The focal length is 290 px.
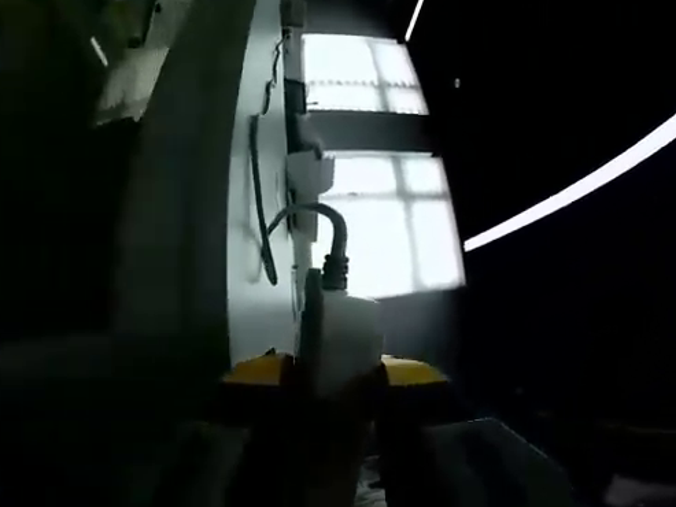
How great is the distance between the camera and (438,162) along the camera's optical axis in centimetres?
324.9

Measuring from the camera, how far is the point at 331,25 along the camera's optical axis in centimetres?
358.3

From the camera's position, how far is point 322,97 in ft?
10.57

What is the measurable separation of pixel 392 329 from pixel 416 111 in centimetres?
272.8

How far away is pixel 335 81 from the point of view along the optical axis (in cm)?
331.6

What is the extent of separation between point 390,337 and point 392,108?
2.75 meters

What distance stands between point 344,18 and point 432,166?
309.2 cm

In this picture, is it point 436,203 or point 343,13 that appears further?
point 343,13

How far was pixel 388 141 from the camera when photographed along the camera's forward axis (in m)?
3.17

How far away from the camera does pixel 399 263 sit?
2901 mm

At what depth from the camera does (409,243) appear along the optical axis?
2962mm

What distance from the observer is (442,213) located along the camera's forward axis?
3095 mm

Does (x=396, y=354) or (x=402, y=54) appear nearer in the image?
(x=396, y=354)

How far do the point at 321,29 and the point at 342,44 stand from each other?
48.6 centimetres

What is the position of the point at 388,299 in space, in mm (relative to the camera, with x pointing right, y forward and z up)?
(503, 2820, -460)

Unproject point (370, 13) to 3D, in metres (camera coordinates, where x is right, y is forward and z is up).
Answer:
(0.644, 3.787, 4.231)

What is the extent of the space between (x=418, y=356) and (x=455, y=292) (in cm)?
79.3

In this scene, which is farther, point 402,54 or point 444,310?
point 402,54

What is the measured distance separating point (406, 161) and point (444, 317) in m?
1.81

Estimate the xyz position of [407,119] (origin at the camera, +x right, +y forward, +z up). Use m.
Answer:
(0.904, 3.300, 1.669)

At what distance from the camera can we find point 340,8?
3712 millimetres
